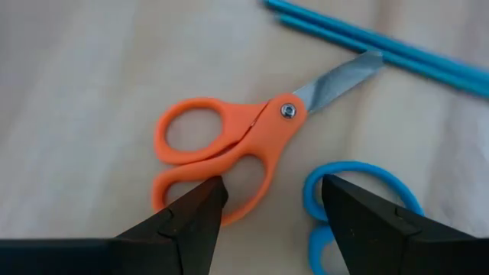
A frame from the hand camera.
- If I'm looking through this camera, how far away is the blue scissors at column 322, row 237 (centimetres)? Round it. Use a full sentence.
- The blue scissors at column 322, row 237 appears at a camera distance of 10 centimetres.
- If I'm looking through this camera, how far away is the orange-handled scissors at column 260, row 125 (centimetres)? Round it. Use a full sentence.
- The orange-handled scissors at column 260, row 125 appears at a camera distance of 10 centimetres.
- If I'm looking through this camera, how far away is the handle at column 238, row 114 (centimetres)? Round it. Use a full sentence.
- The handle at column 238, row 114 appears at a camera distance of 10 centimetres.
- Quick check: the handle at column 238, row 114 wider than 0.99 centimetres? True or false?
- True.
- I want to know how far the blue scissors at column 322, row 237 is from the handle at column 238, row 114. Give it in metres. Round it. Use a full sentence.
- Between the blue scissors at column 322, row 237 and the handle at column 238, row 114, the distance is 0.06 metres.
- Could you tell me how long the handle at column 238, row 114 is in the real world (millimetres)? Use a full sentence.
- The estimated length of the handle at column 238, row 114 is 38 millimetres.
